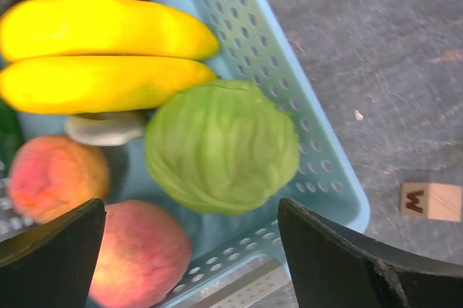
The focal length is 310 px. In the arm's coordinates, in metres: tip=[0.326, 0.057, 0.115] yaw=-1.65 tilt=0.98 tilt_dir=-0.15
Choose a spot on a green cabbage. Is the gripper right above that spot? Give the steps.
Green cabbage: at (221, 138)
Spot straight below the gripper: (185, 202)
Offset right in the picture ≈ 0.018 m
Offset up in the picture ≈ 0.036 m
Picture right, in the arm's axes = (cos(yaw), sin(yaw)) = (cos(-1.65), sin(-1.65)) = (-0.079, -0.997)
Picture up, in the arm's axes = (-sin(yaw), cos(yaw)) = (0.997, -0.079)
Move = offset right × picture right + offset up × picture up = 0.018 × (-0.079, -0.997) + 0.036 × (0.997, -0.079) = (0.034, -0.021) m
Goal = tip + move = (0.326, 0.057) + (0.034, -0.021) = (0.360, 0.036) m
Length of the move = √(0.034² + (-0.021)²) = 0.040 m
Lined up (within 0.02 m)? 0.040 ≥ 0.02, so no
